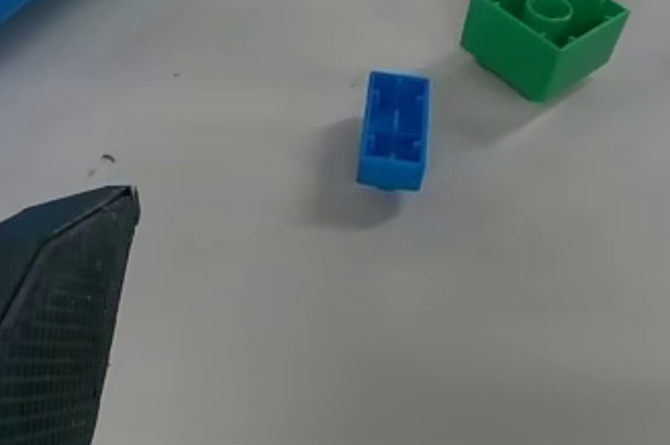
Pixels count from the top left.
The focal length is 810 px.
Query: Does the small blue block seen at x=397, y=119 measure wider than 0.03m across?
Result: no
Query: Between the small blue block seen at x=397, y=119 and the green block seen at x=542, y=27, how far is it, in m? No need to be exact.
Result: about 0.05m
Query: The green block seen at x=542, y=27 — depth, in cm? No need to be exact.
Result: about 22cm
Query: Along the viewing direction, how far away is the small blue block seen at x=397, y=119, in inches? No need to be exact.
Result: about 8in
